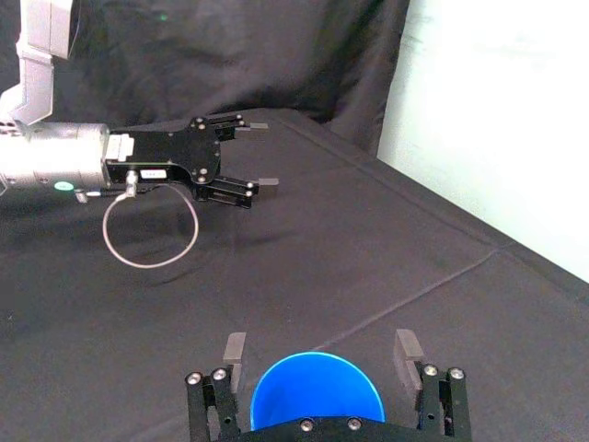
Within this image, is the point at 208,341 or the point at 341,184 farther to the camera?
the point at 341,184

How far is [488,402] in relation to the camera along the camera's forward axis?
275 mm

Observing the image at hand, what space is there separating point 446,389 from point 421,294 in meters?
0.229

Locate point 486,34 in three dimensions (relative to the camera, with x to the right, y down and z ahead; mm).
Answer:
(352, -360, 671)

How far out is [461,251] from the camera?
0.423 m

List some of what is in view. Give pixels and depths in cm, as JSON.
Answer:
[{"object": "blue bowl", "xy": [318, 393], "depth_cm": 20.7}]

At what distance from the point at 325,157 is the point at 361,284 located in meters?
0.308

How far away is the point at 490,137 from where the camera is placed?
2.349 ft

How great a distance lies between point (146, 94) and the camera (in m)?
0.692

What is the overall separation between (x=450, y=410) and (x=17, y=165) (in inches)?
13.26

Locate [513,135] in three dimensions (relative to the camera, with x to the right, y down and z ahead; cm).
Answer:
(40.5, -17.1, 67.7)

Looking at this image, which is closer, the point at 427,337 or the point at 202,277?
the point at 427,337

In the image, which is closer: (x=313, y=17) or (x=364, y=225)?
(x=364, y=225)

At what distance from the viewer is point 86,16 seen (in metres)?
0.588

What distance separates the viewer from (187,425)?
253mm

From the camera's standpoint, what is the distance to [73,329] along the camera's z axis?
31.5cm

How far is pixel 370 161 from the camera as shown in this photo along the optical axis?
611 millimetres

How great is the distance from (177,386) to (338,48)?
2.387 ft
